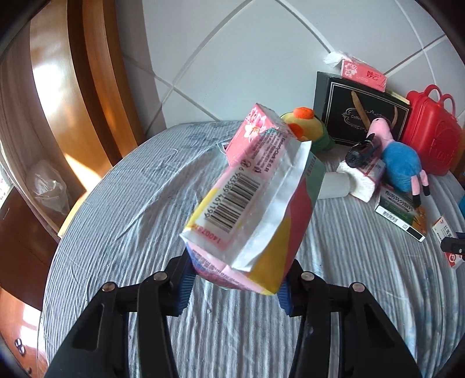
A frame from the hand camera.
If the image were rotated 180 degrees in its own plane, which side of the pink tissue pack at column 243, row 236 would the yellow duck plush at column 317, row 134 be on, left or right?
Left.
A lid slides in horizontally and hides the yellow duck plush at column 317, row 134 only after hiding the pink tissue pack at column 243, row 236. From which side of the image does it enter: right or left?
Left.
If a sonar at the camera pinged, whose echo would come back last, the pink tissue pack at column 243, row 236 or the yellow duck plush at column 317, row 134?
The yellow duck plush.
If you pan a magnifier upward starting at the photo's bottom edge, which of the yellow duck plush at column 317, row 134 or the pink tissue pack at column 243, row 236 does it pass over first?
The pink tissue pack.
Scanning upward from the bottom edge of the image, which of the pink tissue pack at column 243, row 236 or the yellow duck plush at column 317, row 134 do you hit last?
The yellow duck plush.
